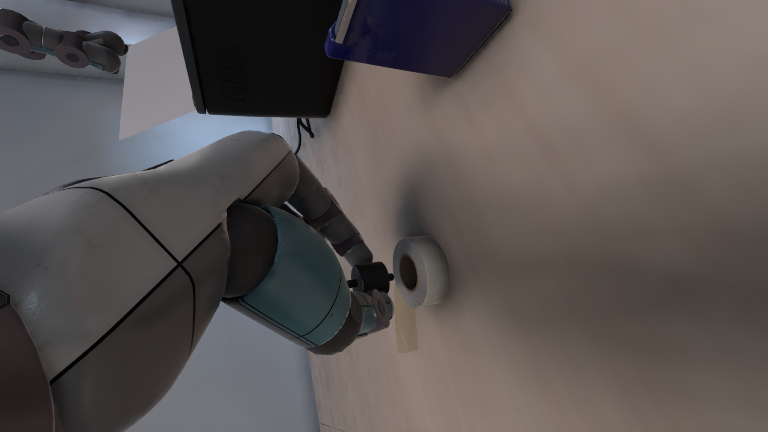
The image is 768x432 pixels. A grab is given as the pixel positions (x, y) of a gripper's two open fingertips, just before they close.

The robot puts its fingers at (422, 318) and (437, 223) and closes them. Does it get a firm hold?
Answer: Yes

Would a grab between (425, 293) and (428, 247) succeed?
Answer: No

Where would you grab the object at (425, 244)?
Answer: [[415, 223], [435, 318]]

